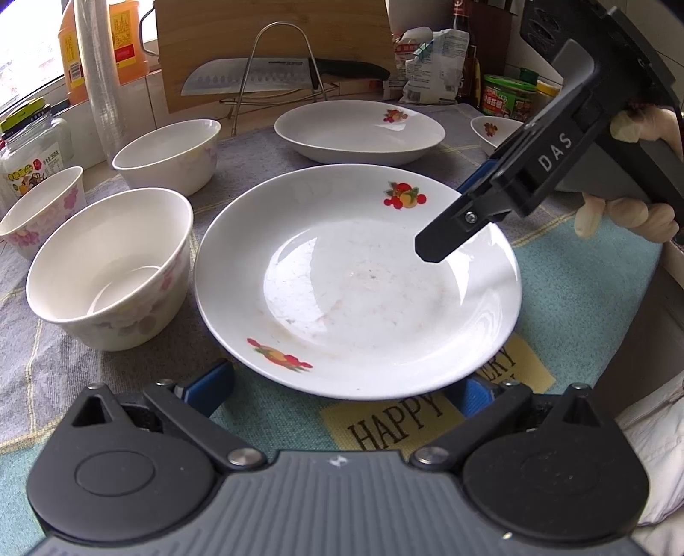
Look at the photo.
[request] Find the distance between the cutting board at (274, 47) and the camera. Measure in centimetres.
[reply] 33.2
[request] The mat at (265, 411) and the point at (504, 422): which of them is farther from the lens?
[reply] mat at (265, 411)
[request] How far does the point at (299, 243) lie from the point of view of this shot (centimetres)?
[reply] 20.7
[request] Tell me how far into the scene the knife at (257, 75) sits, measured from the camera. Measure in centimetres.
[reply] 34.0
